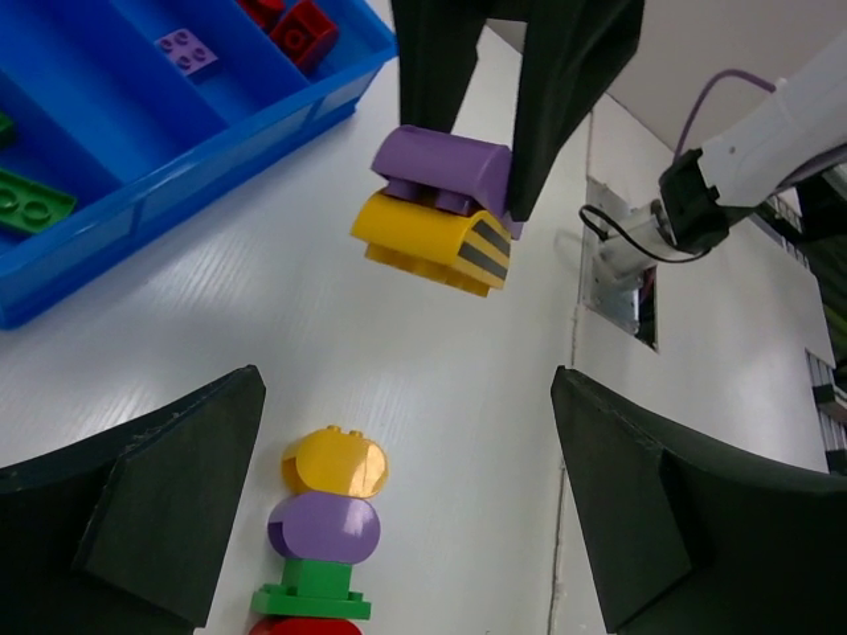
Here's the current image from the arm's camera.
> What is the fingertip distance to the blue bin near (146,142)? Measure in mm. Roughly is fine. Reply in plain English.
Something like 319 millimetres.
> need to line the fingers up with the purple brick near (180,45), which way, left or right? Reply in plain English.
I'm going with left.
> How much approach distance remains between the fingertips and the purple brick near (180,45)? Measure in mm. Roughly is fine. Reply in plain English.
Roughly 320 millimetres.
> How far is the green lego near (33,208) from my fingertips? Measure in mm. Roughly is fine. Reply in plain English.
approx 284 millimetres
